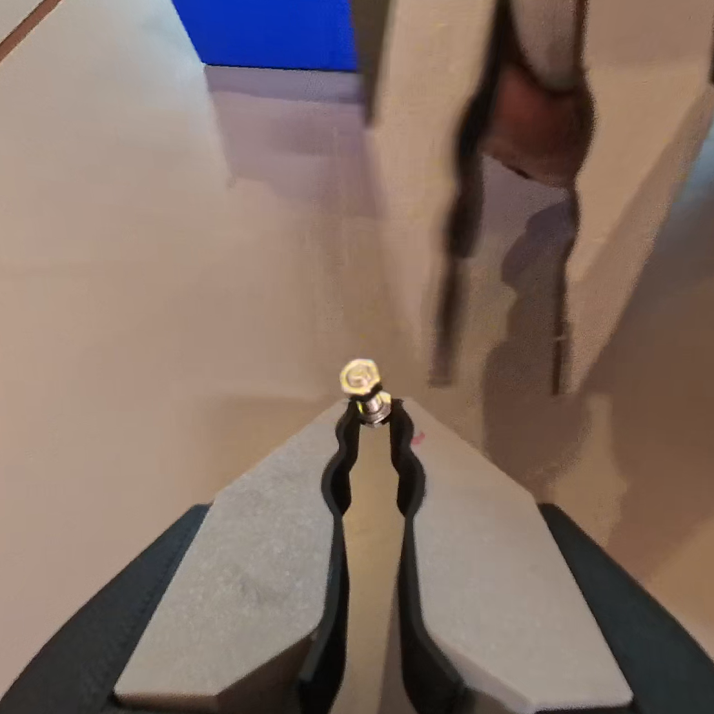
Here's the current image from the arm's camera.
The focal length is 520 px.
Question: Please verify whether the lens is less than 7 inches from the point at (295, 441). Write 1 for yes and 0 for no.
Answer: 1

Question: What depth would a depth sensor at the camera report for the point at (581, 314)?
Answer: Close to 4.4 inches.

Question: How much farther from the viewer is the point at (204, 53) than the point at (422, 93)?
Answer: By about 10.7 inches.

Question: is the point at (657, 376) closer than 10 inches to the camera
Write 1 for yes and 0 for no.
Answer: 1

